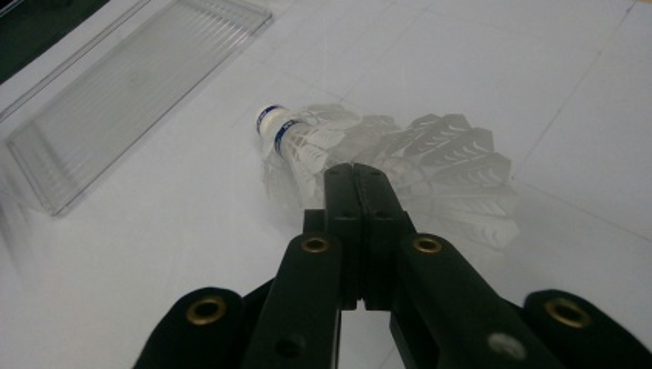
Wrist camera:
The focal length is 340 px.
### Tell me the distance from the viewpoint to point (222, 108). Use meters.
0.265m

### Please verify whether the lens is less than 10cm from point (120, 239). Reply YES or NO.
NO

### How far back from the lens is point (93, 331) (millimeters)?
200mm

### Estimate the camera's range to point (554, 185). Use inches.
6.6in

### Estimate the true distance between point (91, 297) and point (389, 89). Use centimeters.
23.8cm

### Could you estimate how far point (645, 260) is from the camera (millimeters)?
143mm

